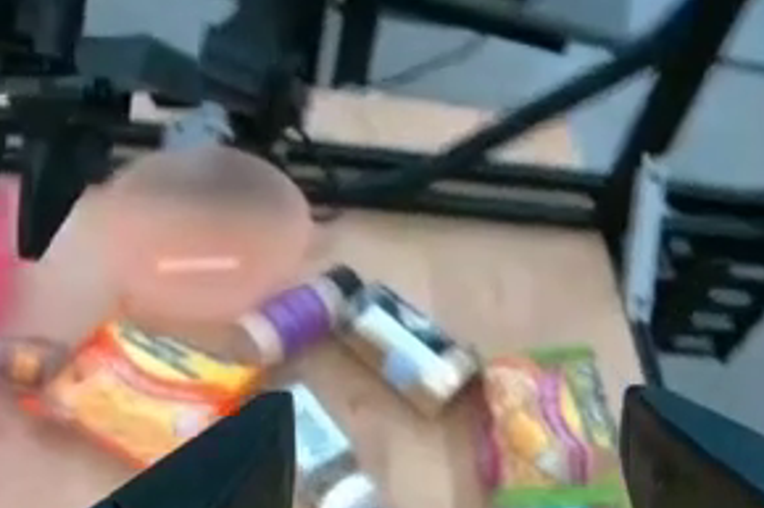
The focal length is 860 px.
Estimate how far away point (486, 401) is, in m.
0.676
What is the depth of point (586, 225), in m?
0.867
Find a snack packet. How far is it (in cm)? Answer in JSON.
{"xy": [551, 432], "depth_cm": 64.7}
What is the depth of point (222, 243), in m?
0.759
